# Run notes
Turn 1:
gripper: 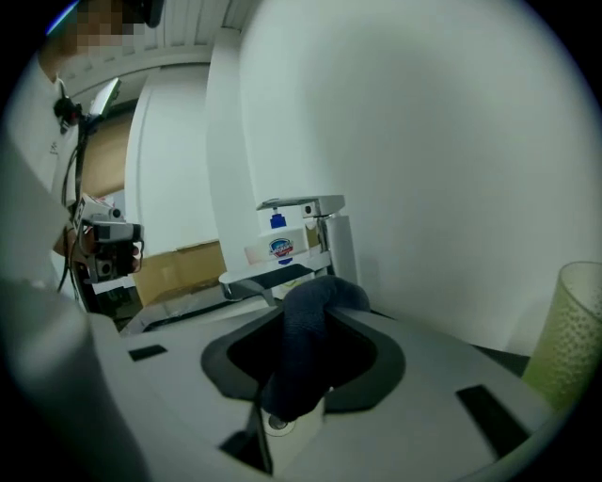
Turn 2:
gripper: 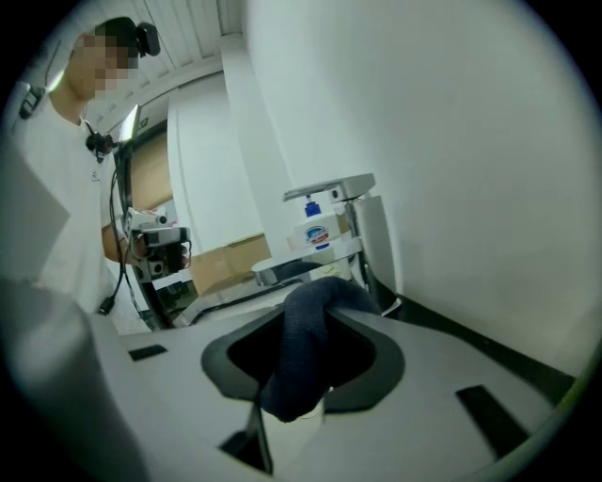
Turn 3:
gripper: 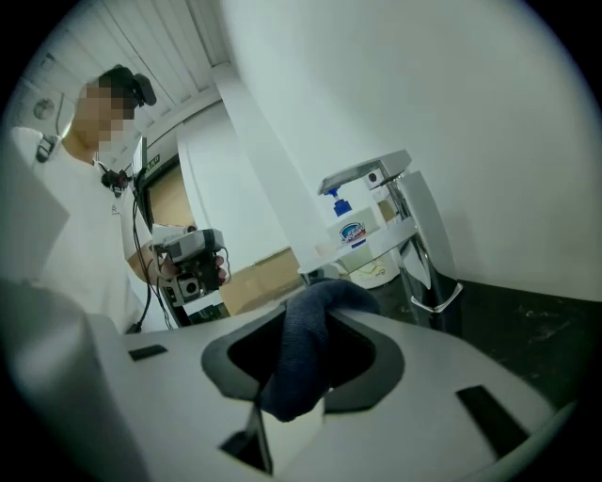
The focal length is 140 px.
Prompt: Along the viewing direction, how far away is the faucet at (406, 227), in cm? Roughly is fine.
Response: 11 centimetres

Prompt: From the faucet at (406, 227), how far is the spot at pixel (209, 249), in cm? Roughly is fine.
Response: 22 centimetres

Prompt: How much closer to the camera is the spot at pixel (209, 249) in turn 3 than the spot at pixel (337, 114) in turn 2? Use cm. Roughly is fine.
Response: 4 centimetres

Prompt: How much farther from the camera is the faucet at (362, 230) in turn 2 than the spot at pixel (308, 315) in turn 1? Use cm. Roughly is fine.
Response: 5 centimetres

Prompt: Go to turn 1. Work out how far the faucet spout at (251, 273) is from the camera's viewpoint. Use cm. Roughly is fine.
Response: 13 centimetres

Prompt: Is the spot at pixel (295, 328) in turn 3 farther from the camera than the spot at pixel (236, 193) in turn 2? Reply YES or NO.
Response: NO

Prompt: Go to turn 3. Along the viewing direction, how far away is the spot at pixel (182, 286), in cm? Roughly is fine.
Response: 18 centimetres

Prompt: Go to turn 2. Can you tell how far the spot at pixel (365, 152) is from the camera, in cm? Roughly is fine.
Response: 19 centimetres

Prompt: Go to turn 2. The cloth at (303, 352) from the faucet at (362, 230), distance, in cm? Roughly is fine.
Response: 12 centimetres

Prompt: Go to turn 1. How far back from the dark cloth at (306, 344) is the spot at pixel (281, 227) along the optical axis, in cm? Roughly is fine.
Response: 18 centimetres

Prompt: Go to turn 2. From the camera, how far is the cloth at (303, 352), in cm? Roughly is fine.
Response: 8 centimetres

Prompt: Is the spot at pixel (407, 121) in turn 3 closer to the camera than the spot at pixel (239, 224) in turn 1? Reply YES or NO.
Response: YES

